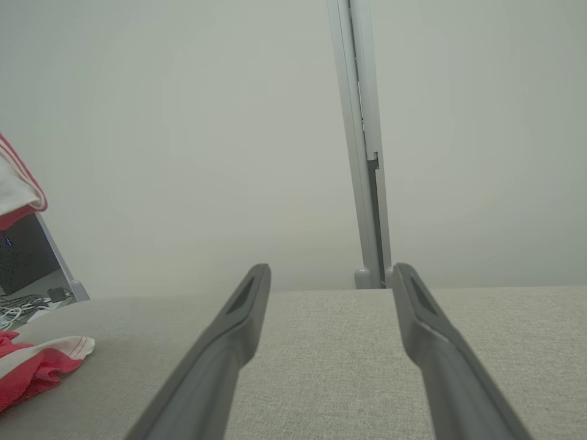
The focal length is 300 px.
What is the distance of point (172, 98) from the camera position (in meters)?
0.713

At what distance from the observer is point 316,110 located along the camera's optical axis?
61.3 cm

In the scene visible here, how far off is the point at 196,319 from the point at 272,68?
0.487 metres

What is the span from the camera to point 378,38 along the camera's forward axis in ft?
1.770

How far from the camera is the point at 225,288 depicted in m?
0.840

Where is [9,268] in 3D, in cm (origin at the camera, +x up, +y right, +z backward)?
(-24.8, -143.6, -161.6)

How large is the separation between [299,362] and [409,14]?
568 millimetres

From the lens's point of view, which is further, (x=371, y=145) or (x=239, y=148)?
(x=239, y=148)

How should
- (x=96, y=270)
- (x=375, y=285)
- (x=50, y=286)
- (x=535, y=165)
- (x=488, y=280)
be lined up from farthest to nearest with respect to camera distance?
(x=50, y=286)
(x=96, y=270)
(x=375, y=285)
(x=488, y=280)
(x=535, y=165)

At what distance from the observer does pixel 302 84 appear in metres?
0.608

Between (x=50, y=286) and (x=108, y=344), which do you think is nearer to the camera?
(x=108, y=344)

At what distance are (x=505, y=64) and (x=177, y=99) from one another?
0.646 m

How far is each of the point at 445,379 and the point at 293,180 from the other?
62.7 centimetres

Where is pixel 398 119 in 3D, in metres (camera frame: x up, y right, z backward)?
(0.189, 0.198, -0.566)

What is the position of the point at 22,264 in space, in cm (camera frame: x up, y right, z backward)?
(-23.8, -141.5, -167.5)

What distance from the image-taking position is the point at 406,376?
0.219 m

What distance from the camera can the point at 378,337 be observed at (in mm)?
273

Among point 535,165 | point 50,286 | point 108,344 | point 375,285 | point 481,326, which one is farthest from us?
point 50,286

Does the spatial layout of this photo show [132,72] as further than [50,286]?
No

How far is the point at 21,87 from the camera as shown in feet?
2.795

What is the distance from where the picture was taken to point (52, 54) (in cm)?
78.3

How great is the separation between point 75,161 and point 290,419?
928 mm

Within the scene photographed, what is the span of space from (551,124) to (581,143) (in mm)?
61
